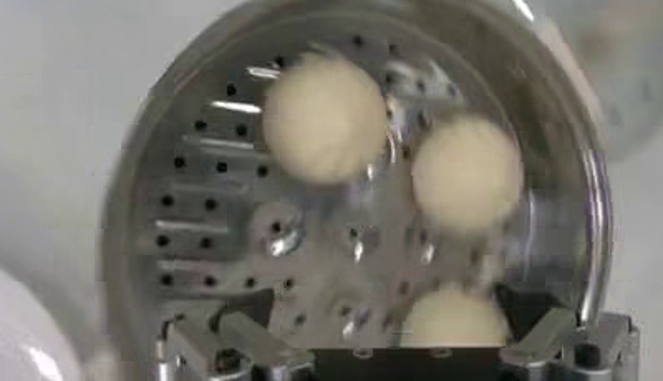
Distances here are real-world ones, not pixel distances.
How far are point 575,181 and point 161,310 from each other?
0.898ft

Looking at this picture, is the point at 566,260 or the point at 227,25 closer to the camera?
the point at 227,25

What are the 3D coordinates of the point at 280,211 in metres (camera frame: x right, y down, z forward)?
(-0.031, 0.013, 0.350)

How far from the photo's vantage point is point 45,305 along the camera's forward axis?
43.0 centimetres

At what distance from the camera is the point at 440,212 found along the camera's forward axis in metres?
0.348

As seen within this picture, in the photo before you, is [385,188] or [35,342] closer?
[385,188]

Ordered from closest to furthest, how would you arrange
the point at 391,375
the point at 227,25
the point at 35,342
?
1. the point at 391,375
2. the point at 227,25
3. the point at 35,342

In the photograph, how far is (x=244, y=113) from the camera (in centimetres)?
33.9

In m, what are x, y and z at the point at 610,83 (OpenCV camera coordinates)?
(0.311, -0.119, 0.585)

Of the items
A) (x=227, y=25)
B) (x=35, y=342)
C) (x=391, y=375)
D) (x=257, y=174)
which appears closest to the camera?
(x=391, y=375)

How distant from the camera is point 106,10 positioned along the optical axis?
1.459ft

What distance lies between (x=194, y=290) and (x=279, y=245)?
0.057 m

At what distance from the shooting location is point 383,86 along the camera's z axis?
1.189 ft

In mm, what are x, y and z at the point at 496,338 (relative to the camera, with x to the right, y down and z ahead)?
(107, 95, 348)

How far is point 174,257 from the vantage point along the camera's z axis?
0.334 m

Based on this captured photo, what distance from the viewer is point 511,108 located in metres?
0.372

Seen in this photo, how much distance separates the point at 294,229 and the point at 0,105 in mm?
255

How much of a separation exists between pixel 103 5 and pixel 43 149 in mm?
124

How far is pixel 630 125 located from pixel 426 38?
35.9 centimetres

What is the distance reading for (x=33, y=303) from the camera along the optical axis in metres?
0.422

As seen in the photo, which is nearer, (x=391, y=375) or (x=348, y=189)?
(x=391, y=375)

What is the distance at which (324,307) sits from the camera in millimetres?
365

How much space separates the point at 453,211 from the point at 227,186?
0.141m
